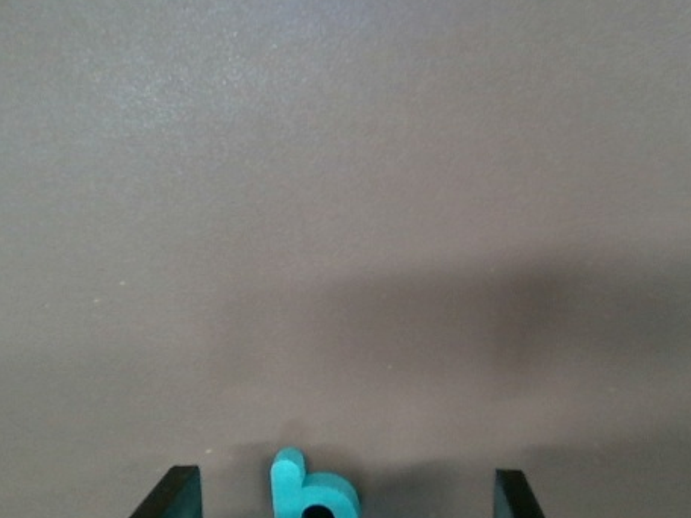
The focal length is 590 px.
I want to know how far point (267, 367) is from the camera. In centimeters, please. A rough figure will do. 17 centimeters
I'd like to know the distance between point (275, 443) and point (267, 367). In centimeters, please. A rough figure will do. 2 centimeters
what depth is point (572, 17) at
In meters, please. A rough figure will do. 0.15 meters
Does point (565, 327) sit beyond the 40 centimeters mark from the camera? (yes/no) No
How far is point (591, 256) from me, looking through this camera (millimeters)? 158 millimeters
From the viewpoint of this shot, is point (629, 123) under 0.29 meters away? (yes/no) Yes
